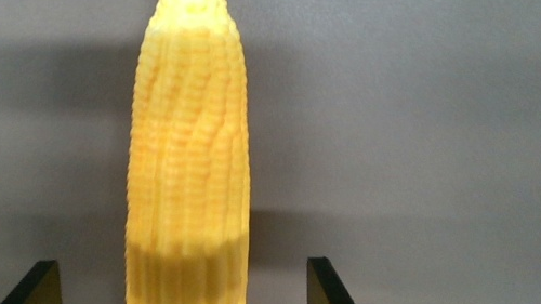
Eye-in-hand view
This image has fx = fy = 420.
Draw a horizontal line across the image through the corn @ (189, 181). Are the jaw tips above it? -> No.
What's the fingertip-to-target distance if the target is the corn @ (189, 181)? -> About 4.1 centimetres straight-line.
